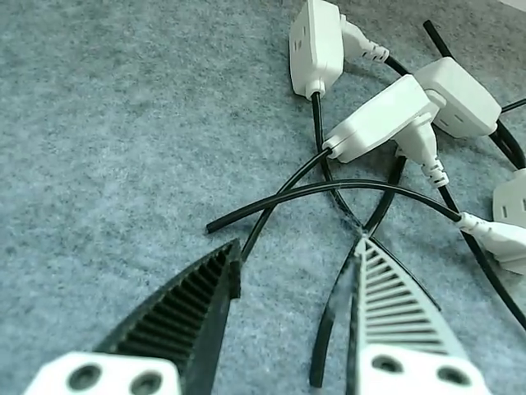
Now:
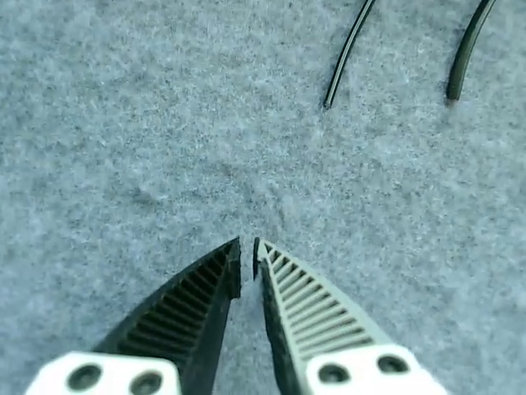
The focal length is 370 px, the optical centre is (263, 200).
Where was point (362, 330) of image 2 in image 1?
on the gripper
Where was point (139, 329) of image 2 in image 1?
on the gripper
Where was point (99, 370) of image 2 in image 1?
on the gripper
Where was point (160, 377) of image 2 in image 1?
on the gripper
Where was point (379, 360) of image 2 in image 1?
on the gripper
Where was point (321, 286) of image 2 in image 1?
on the gripper
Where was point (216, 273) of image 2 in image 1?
on the gripper
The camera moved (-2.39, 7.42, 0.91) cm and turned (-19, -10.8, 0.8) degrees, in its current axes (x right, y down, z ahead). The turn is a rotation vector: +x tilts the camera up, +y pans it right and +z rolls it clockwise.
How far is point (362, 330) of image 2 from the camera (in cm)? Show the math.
Match in image 1: it moves with the camera, so can't triangulate
Depth by eye ~ 8.7 cm
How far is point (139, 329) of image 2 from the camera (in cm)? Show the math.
Match in image 1: it moves with the camera, so can't triangulate
Depth by eye ~ 8.7 cm
